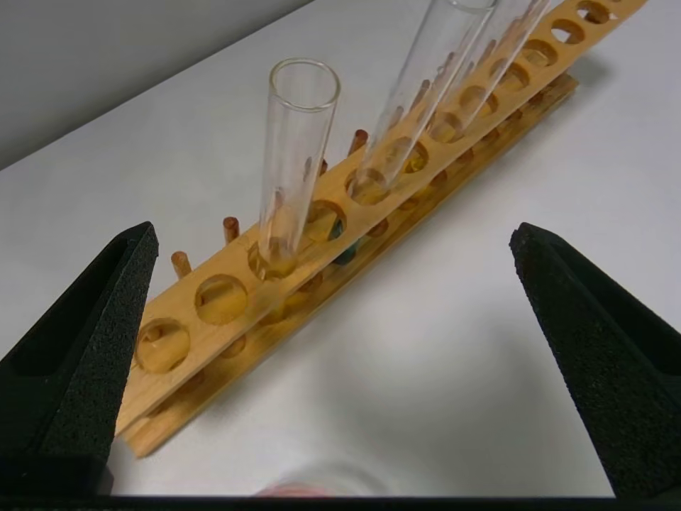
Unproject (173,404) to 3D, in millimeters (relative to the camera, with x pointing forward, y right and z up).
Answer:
(245, -93, -83)

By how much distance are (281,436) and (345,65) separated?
29.8 cm

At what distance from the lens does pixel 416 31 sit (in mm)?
420

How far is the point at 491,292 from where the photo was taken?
1.027ft

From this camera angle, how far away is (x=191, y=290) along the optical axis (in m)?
0.195

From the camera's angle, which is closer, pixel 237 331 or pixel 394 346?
pixel 237 331

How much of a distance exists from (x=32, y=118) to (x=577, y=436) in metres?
0.409

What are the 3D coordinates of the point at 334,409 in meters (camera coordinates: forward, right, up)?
(0.267, -0.004, -0.090)

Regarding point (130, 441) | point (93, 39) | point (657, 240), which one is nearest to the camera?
point (130, 441)

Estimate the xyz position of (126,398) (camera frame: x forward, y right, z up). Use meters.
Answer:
(0.174, -0.085, -0.057)

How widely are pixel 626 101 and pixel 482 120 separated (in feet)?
0.729

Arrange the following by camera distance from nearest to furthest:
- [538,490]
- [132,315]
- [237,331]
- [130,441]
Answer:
[132,315] < [237,331] < [130,441] < [538,490]

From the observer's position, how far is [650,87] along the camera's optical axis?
1.381ft

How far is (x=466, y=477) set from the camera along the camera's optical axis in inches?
10.25

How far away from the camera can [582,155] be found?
1.237ft

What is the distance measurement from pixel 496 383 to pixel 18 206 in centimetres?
33.6

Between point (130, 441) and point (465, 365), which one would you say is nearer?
point (130, 441)

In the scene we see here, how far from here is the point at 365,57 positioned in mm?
398

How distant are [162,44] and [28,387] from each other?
343 mm

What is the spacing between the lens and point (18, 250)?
28.4 centimetres

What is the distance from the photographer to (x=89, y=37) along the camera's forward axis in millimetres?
291

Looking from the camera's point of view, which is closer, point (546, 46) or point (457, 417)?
point (457, 417)

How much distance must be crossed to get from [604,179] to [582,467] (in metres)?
0.213
